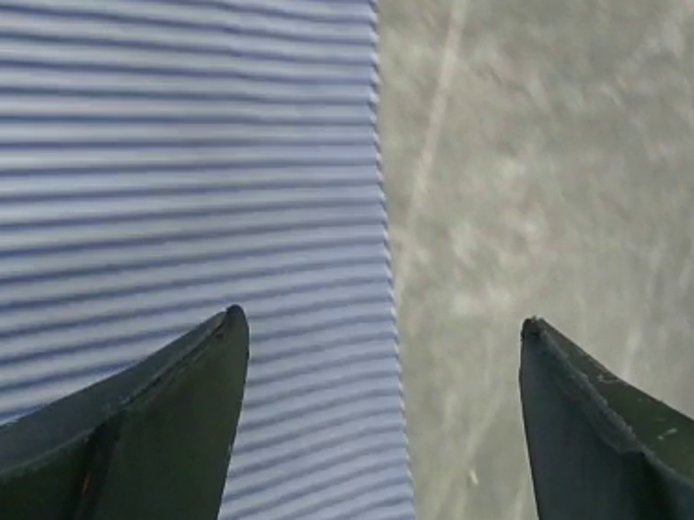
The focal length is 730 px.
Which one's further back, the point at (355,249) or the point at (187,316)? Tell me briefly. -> It would be the point at (355,249).
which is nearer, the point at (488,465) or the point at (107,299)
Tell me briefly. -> The nearer one is the point at (107,299).
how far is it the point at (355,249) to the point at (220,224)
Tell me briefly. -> I'd say 7.2 centimetres.
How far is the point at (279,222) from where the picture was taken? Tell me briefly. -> Somewhere near 32.9 centimetres.
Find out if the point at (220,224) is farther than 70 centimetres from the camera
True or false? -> false
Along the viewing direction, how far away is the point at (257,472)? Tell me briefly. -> Estimated at 33.2 centimetres.
